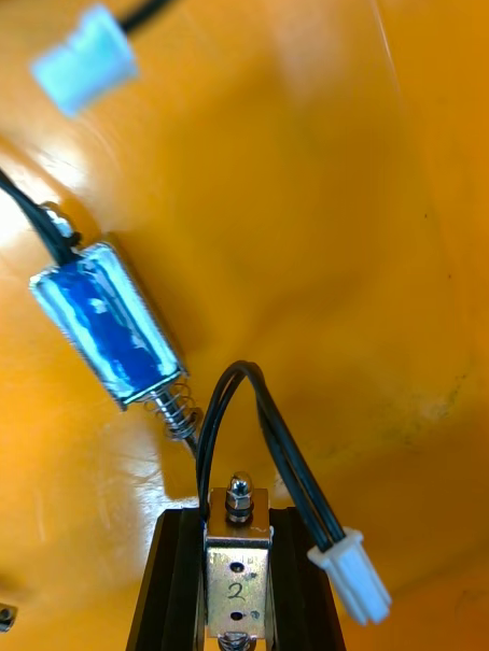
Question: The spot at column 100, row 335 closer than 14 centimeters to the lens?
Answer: yes

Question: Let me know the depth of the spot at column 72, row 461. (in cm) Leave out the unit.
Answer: 10.2

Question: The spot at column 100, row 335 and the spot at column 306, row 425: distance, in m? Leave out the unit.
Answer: 0.058

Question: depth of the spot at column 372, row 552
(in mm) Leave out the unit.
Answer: 129

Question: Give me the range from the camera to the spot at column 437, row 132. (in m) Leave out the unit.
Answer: 0.087

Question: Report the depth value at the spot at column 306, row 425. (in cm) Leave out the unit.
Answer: 10.9

